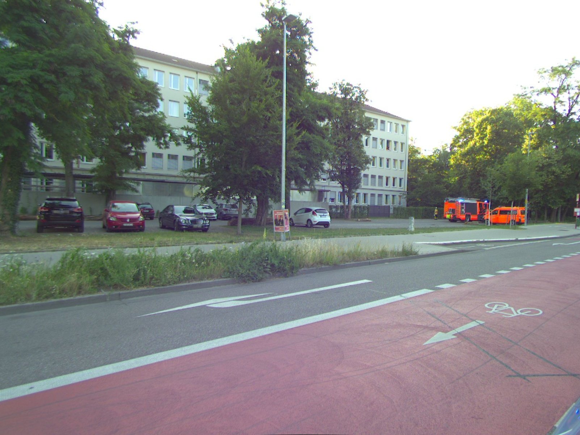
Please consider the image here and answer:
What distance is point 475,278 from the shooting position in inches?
319

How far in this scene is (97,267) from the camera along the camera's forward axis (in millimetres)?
6965

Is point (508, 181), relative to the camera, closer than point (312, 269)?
No

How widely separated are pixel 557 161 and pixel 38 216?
5313cm

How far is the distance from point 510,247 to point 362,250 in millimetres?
8558

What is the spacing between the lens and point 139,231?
18220 millimetres

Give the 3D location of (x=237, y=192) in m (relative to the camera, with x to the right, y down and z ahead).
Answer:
(-2.34, -1.10, 16.43)

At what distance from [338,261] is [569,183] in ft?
167

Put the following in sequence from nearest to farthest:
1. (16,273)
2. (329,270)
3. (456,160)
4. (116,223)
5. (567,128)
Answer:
(16,273), (329,270), (116,223), (567,128), (456,160)

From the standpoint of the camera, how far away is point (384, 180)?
210ft

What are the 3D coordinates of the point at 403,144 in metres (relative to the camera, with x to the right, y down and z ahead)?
(21.43, -13.32, 66.69)

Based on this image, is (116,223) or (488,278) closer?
(488,278)

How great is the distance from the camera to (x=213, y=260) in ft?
28.0

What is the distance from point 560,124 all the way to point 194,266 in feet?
174

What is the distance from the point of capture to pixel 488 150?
58100 millimetres

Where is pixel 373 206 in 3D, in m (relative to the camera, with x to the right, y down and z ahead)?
(12.01, -1.51, 50.75)

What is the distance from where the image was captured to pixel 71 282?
6516 mm

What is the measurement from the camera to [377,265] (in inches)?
401

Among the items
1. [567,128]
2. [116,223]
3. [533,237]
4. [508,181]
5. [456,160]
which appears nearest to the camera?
[116,223]

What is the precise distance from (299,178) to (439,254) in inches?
485

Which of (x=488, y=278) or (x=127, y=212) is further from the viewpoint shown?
(x=127, y=212)

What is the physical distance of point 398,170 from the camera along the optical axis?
6572 cm

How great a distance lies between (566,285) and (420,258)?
15.5ft
